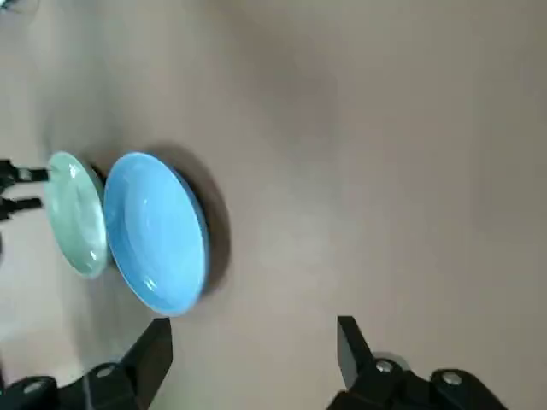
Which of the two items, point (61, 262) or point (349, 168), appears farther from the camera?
point (61, 262)

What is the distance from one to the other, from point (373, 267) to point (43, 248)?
644mm

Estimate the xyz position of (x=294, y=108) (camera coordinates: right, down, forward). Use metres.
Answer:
(0.017, -0.082, 0.278)

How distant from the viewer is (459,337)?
240 millimetres

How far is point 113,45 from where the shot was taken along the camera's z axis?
0.399 meters

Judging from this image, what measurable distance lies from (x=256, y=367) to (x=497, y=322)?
0.802 feet

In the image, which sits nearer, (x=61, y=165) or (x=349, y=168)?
(x=349, y=168)

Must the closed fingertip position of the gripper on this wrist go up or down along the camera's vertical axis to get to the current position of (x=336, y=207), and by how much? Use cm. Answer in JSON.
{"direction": "up", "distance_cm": 5.3}

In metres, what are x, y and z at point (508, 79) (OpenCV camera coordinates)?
(0.139, -0.075, 0.195)

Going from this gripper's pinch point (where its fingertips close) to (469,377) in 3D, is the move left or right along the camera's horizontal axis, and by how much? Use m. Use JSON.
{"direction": "right", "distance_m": 0.063}

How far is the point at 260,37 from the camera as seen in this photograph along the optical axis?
28.3cm

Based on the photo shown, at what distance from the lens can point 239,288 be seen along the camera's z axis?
0.357m

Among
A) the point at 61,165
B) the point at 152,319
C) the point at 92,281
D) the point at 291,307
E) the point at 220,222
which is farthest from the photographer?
the point at 92,281

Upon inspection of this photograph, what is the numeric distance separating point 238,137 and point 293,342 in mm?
210

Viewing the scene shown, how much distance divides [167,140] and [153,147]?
2.9cm

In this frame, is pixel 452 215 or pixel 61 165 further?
pixel 61 165

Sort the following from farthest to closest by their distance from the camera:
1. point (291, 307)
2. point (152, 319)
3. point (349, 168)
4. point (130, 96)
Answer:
point (152, 319) → point (130, 96) → point (291, 307) → point (349, 168)

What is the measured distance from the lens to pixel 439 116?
21.9 centimetres

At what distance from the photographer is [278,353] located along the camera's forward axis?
34.4 cm

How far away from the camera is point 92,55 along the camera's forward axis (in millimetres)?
427

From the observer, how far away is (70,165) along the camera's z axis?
1.600 ft

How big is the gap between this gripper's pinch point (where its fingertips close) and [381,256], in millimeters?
141

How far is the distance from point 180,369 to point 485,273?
1.299ft

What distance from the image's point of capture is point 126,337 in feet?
1.699

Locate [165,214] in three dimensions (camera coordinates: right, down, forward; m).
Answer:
(-0.129, 0.010, 0.390)

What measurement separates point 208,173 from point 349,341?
0.868 feet

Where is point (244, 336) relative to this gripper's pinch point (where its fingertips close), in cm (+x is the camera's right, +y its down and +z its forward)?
(-2.6, 9.0, 21.2)
